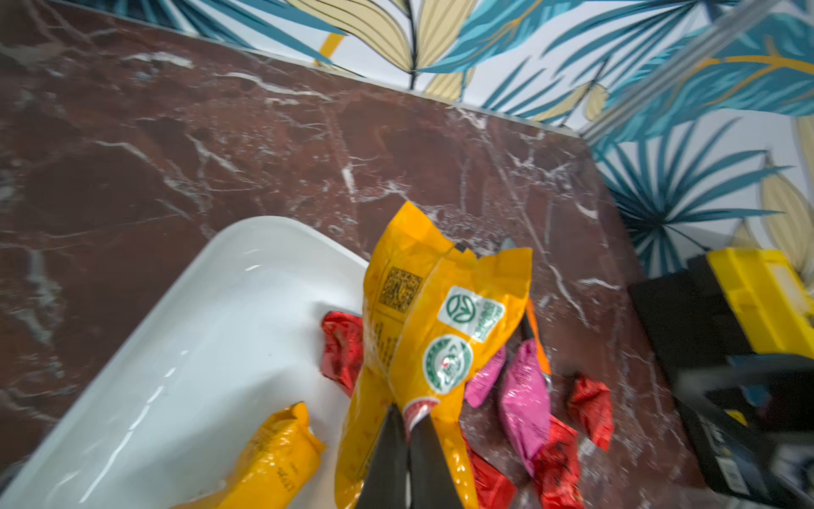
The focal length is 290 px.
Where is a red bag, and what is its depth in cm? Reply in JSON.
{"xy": [340, 324], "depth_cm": 26.7}
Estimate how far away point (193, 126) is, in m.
0.289
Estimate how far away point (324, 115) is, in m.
0.369
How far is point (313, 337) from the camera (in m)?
0.270
